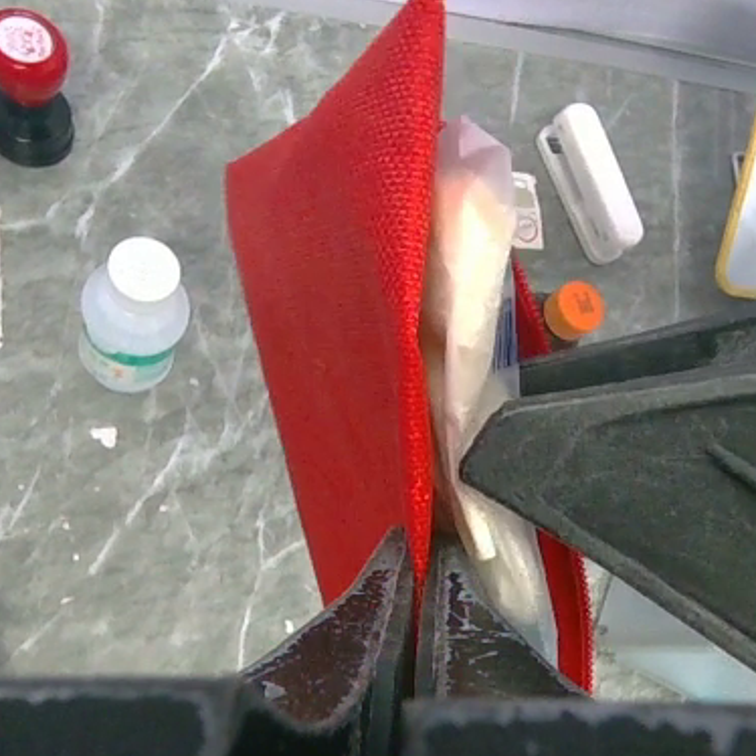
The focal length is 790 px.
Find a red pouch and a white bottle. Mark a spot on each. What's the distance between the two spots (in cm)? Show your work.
Red pouch: at (344, 172), depth ≈ 12.5 cm
White bottle: at (132, 296), depth ≈ 32.2 cm
Difference across the image ≈ 11.7 cm
Depth difference = 32.2 - 12.5 = 19.7 cm
Straight-line distance = √(difference across the image² + depth difference²) = √(11.7² + 19.7²) = 22.9 cm
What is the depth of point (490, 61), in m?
0.564
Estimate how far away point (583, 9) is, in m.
0.591
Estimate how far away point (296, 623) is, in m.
0.420
